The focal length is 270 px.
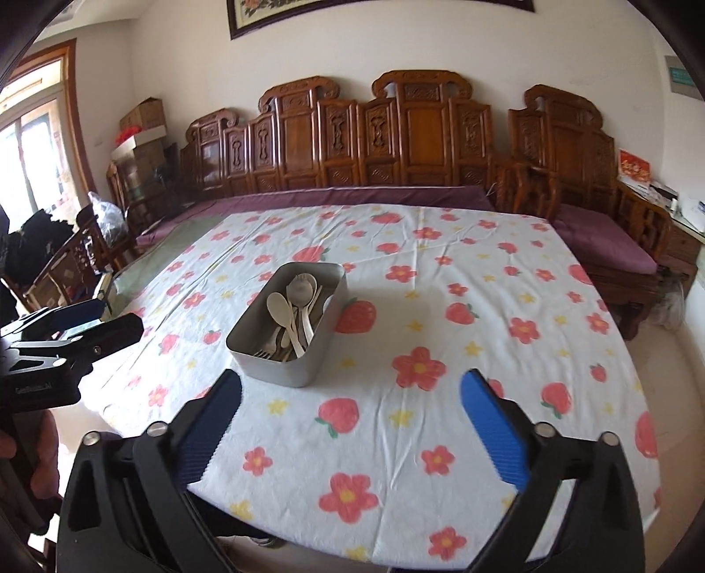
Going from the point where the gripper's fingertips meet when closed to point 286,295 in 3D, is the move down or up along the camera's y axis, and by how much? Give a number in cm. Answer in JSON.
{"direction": "up", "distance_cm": 4.0}

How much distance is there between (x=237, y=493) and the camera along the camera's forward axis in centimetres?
21.8

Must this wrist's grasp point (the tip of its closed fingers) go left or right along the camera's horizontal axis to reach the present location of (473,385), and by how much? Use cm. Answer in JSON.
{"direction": "right", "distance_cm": 5.2}

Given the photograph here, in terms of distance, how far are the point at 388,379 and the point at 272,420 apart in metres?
0.151

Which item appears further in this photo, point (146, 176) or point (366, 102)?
point (146, 176)

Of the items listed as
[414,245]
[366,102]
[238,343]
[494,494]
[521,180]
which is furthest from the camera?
[366,102]

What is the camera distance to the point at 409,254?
54.6 cm

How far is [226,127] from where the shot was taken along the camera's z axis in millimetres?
1396

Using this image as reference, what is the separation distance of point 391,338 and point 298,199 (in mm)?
1099

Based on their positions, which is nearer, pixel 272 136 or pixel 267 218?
pixel 267 218

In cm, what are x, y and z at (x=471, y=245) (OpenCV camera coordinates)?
(26.8, -11.6, 55.4)

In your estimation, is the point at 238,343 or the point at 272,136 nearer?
the point at 238,343

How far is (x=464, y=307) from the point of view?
1.329ft

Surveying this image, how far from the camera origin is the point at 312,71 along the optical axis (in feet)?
3.686

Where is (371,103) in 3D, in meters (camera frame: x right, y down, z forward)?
(0.108, -1.009, 1.152)

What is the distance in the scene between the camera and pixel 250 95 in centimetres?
127.1

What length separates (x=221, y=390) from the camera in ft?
0.317

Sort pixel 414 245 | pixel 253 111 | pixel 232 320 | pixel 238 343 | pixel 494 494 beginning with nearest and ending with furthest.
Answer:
pixel 494 494 < pixel 238 343 < pixel 232 320 < pixel 414 245 < pixel 253 111

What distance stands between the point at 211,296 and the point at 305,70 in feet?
4.680

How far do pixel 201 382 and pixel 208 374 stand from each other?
17mm

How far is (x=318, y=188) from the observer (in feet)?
4.695

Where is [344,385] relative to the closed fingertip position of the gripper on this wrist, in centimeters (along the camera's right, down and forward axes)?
(-0.9, 7.2, 19.5)

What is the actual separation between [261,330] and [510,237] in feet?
1.932

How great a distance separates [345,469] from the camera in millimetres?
240

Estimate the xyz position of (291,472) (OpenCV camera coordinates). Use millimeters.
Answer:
(-63, 185, 240)

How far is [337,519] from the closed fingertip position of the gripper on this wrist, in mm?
189

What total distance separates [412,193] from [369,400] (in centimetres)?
107.6
